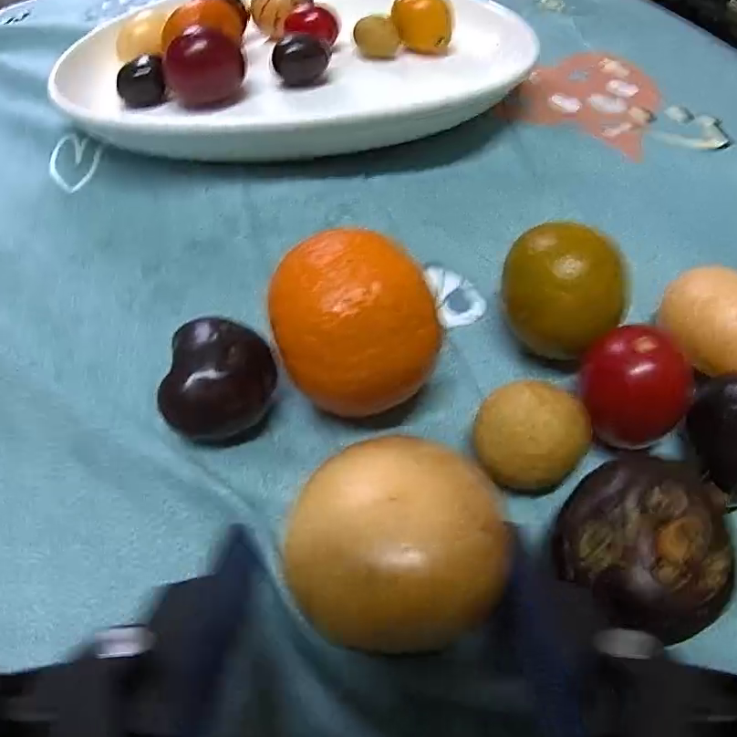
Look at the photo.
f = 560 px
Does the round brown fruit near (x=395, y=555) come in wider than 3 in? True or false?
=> false
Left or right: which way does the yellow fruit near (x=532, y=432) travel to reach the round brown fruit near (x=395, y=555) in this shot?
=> left
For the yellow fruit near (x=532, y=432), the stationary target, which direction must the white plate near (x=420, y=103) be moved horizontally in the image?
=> right
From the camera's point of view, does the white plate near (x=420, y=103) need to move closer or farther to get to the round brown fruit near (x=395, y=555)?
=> closer
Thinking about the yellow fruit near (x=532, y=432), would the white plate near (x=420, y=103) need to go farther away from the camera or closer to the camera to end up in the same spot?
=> closer
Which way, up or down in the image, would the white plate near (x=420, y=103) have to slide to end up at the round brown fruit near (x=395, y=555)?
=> down
